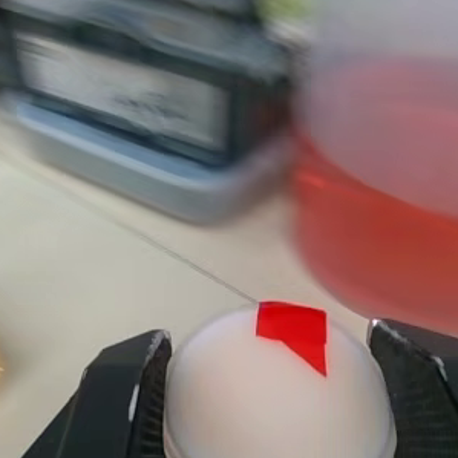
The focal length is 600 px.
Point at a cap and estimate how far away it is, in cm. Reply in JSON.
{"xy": [278, 432], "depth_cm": 8.0}
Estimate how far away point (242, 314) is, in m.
0.10
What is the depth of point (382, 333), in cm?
9.6
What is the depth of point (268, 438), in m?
0.08
